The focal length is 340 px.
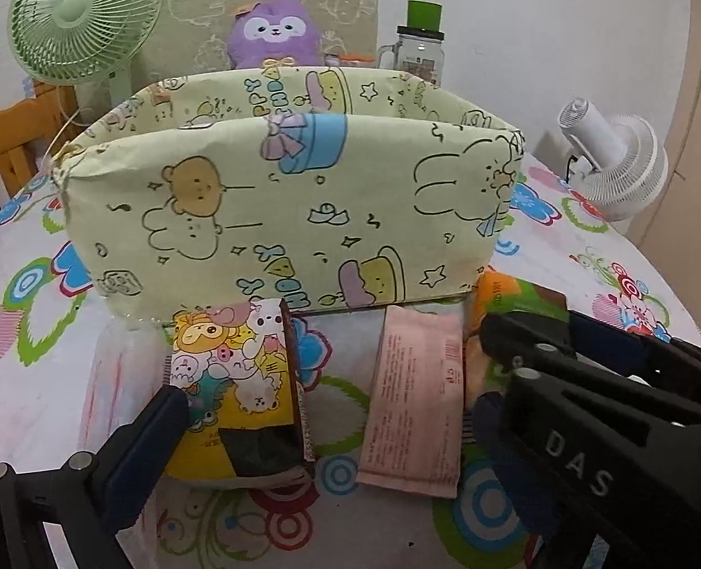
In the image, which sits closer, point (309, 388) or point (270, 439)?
point (270, 439)

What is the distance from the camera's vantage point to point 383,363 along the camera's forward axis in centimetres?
14.3

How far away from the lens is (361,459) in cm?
11.5

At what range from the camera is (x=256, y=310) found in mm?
138

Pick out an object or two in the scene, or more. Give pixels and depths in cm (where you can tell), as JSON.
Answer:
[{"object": "yellow cartoon tissue pack", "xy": [236, 393], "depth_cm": 11.1}, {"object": "pale yellow cartoon-print storage box", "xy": [291, 214], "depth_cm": 12.3}, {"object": "purple plush toy", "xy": [272, 33], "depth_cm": 38.1}, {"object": "green desk fan", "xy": [85, 12]}, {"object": "pink pack", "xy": [413, 397], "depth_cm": 13.2}]

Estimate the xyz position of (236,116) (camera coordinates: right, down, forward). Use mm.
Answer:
(-80, -122, 217)

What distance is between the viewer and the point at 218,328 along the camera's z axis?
0.427ft

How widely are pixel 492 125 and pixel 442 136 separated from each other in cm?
4.7

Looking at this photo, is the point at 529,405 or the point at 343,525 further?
the point at 343,525

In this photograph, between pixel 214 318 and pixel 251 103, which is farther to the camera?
pixel 251 103

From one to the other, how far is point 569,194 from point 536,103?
18.93 inches

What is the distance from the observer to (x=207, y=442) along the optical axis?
9.6 cm

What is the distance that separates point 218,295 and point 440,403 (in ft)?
0.344

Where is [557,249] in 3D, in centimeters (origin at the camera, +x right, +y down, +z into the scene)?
(16.7, -2.9, 23.8)

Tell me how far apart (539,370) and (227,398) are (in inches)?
4.01

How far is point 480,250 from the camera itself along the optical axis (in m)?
0.159

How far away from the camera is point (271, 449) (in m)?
0.100

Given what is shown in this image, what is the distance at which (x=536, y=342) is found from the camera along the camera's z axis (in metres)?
0.111
